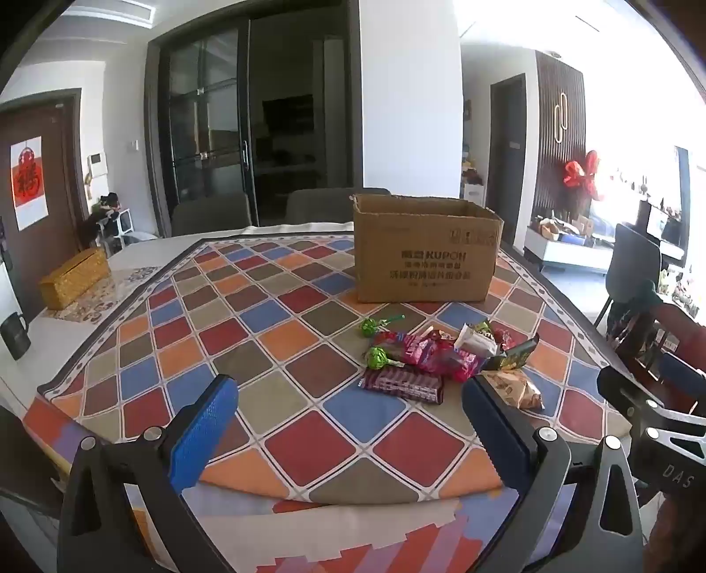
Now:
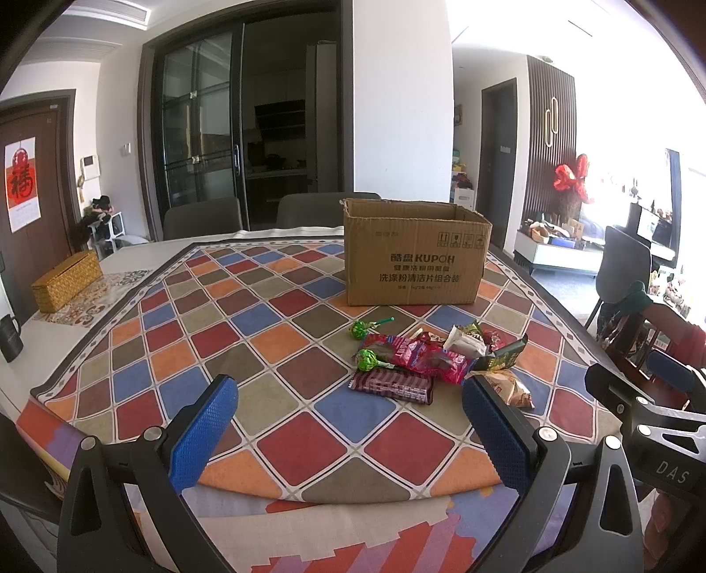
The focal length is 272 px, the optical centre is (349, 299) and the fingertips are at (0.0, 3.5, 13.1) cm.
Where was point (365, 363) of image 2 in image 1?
[375, 362]
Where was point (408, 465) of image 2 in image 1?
[417, 466]
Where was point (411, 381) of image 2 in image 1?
[421, 381]
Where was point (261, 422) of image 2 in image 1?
[269, 420]
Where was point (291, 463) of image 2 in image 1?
[299, 463]
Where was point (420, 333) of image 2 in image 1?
[431, 331]
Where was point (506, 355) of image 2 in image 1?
[517, 355]
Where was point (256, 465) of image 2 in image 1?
[263, 464]
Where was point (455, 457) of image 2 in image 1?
[464, 458]
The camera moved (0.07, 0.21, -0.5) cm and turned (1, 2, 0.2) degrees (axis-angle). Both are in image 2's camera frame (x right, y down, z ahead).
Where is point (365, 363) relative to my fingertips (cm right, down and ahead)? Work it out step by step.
Same point in image 1: (375, 362)
Lens distortion: small
Corrected for the turn = (375, 362) rotated by (-1, -2, -0.2) degrees = (366, 367)
Parallax in y = 367 − 363 = 4 px, too small to triangulate
Depth ≈ 30.5 cm
Right of the camera = (x − centre x) × depth ÷ focal length = (365 − 349) × 30.5 ÷ 272 = 1.8 cm
Down from the camera = (y − centre y) × depth ÷ focal length = (363 − 299) × 30.5 ÷ 272 = 7.2 cm
Offset = (right, down, depth) − fingertips = (1.8, 7.2, 30.5) − (0.0, 3.5, 13.1) = (1.8, 3.7, 17.4) cm
Between the fingers? no
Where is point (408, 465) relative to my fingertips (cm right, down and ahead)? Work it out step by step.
Same point in image 1: (417, 466)
Lens distortion: too large to triangulate
Depth ≈ 21.0 cm
Right of the camera ≈ 5.4 cm
Down from the camera ≈ 15.0 cm
Offset = (right, down, depth) − fingertips = (5.4, 15.0, 21.0) − (0.0, 3.5, 13.1) = (5.4, 11.5, 7.9) cm
Between the fingers? no
